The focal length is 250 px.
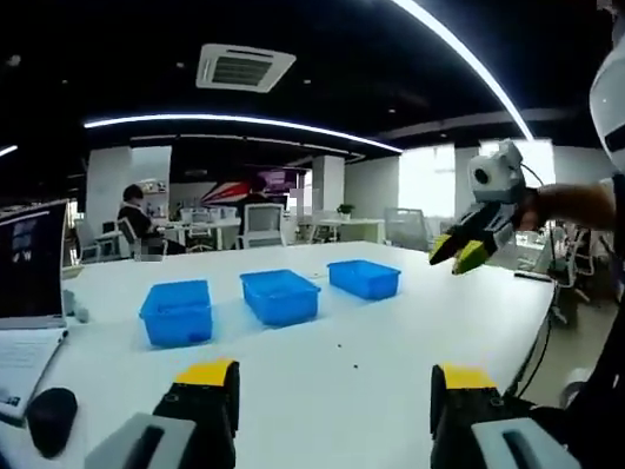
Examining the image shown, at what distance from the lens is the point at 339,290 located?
1.937 feet

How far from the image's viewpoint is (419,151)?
4741 millimetres

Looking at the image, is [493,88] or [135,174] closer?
[493,88]

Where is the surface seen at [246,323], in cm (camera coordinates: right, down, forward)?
(-11.8, 15.4, 40.6)

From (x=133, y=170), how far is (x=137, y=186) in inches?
63.92

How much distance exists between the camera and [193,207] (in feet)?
16.142

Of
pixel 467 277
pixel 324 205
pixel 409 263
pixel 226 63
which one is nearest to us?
pixel 467 277

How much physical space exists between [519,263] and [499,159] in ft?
5.960

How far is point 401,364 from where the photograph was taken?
27.9 centimetres

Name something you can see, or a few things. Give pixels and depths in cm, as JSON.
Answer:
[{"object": "table", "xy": [406, 361], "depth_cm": 28.6}]

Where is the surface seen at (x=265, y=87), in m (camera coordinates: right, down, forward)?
(-0.581, -1.750, 2.554)

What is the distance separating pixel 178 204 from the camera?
4817mm

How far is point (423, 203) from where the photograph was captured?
4733mm

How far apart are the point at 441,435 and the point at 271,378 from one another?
0.805 feet

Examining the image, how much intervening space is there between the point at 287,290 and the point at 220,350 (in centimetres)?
25.7

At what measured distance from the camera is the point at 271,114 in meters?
3.702

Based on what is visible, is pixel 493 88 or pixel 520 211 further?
pixel 493 88

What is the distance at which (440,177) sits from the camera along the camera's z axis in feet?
14.651
